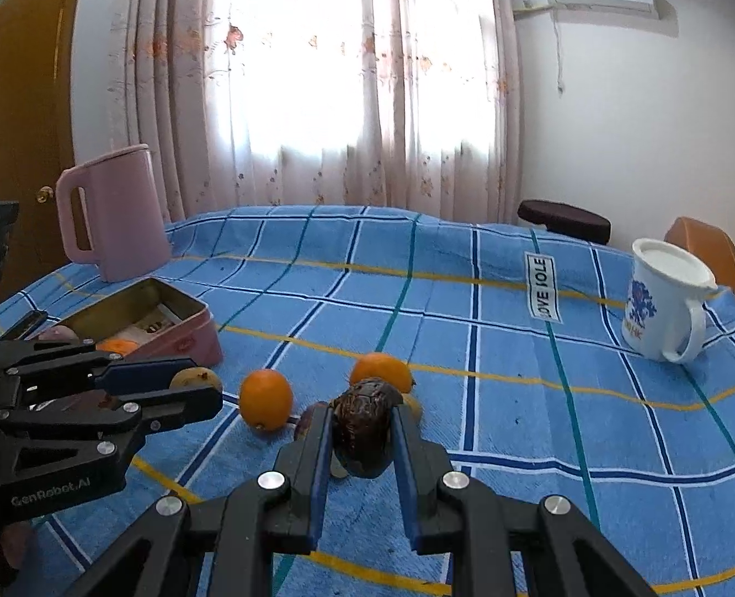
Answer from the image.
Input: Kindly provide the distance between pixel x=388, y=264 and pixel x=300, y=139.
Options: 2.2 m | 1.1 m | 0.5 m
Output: 1.1 m
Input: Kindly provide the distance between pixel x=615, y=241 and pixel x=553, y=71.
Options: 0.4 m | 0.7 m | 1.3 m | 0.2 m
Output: 1.3 m
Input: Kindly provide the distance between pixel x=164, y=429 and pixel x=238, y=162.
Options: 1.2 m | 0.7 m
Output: 1.2 m
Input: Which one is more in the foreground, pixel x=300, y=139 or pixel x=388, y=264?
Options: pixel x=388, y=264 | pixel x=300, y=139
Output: pixel x=388, y=264
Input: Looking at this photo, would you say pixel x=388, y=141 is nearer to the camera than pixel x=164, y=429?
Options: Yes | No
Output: No
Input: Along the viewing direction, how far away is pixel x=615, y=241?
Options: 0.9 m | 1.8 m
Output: 1.8 m
